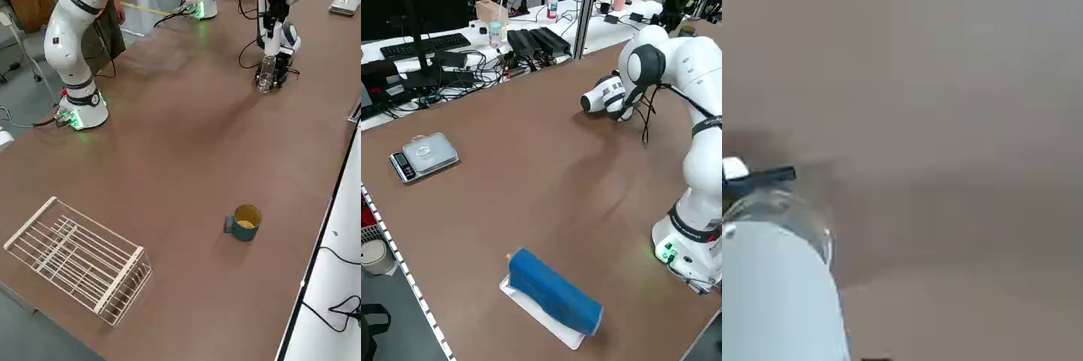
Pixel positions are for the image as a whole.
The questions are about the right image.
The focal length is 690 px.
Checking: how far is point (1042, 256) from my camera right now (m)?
Depth: 0.438 meters.
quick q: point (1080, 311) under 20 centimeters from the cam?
no
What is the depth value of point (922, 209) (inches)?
It's about 16.9 inches away.
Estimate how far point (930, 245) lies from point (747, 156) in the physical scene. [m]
They're about 0.123 meters apart.
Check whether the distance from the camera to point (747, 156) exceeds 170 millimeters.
yes
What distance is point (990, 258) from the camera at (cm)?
The camera is 43.5 centimeters from point (990, 258).
